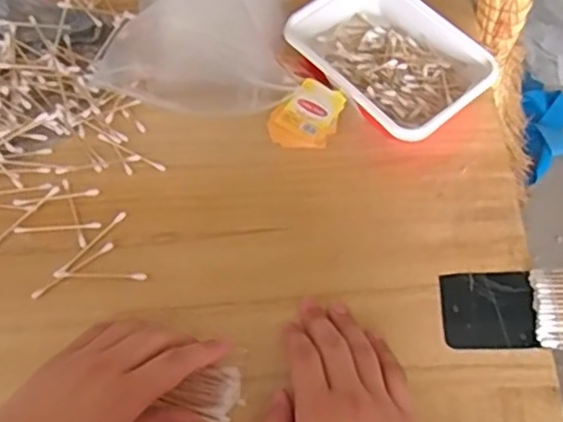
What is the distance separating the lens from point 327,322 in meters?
0.49

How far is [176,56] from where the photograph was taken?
603mm

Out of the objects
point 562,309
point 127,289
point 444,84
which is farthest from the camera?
point 444,84

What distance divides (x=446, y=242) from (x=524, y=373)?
11.4 cm

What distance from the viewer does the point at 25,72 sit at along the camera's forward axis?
637 mm

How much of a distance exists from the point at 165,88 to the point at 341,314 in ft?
0.85

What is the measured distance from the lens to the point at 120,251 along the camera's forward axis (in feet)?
1.83

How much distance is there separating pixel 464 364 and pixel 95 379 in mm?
251

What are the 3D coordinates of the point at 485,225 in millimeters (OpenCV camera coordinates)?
(160, 11, 538)

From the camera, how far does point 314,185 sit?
57.2cm

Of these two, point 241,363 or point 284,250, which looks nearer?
point 241,363

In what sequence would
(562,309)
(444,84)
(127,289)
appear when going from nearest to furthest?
(562,309) < (127,289) < (444,84)

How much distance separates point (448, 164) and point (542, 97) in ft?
2.20

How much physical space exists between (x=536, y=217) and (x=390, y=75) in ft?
1.88

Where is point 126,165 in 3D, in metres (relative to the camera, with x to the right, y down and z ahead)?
(-0.130, -0.038, 0.592)

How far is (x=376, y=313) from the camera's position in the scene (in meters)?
0.52

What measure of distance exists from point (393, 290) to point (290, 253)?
0.09 metres

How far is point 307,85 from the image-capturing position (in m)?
0.59

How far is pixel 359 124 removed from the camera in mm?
590

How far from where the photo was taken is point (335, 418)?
43.3 cm

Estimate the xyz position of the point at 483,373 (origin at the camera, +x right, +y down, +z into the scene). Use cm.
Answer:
(14.3, 11.5, 48.3)

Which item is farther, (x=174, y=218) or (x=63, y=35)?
(x=63, y=35)
